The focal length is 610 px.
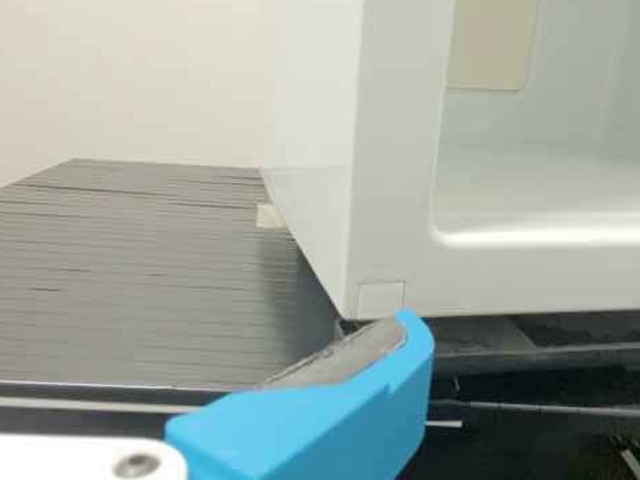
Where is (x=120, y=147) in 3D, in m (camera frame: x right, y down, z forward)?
(-0.285, -0.132, 0.881)

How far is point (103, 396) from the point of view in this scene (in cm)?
26.4

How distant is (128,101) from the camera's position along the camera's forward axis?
86.4 centimetres

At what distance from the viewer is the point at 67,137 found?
878mm

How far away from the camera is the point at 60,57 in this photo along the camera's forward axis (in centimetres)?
85.1

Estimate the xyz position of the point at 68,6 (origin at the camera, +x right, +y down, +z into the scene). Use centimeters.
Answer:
(-33.6, -31.3, 83.3)

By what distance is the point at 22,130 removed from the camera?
87.7 centimetres

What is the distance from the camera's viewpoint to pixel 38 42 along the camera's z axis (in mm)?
846

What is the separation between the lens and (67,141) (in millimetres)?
880

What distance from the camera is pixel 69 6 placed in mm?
833

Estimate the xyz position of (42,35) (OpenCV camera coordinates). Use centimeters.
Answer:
(-37.5, -27.6, 84.4)

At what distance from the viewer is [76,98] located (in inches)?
34.01
